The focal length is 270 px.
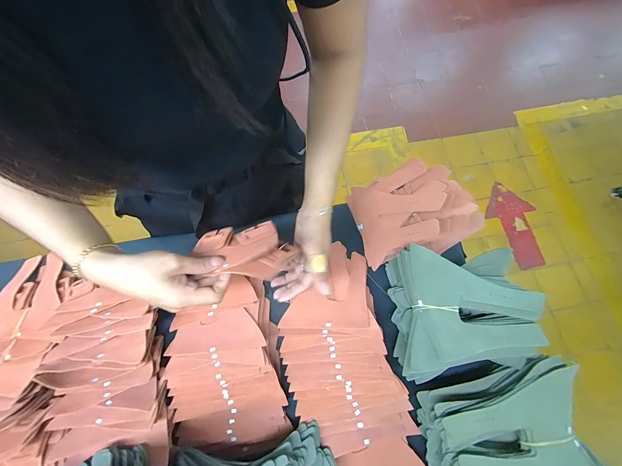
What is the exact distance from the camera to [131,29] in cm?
16.1

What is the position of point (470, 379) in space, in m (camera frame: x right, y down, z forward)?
(0.254, 0.233, 0.430)

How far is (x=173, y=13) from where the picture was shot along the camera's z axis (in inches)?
6.21

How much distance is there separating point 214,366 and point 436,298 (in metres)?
0.357

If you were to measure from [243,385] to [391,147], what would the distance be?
54.14 inches

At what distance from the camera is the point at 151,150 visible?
0.767 ft

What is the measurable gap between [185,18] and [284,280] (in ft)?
1.073

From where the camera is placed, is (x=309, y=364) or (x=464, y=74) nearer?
(x=309, y=364)

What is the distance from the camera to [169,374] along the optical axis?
430 mm

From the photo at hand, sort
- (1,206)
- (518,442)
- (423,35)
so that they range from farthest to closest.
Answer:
(423,35) → (518,442) → (1,206)

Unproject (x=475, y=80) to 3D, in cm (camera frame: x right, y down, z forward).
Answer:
(97.9, -90.9, 161.6)

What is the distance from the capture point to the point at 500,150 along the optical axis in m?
1.484

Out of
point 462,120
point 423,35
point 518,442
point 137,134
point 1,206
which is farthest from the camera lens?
point 423,35

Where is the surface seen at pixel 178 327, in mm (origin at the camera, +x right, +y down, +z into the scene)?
(-225, 161, 460)

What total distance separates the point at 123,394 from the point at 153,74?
0.448 m

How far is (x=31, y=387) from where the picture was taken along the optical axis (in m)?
0.392

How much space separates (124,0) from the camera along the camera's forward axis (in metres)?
0.150

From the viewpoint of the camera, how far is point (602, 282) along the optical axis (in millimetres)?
1337

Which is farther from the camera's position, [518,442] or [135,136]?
[518,442]

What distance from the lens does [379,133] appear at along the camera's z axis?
59.30 inches

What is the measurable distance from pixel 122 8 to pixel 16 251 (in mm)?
1843

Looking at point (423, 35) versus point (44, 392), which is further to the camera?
point (423, 35)

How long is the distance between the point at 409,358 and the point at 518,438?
20.6cm
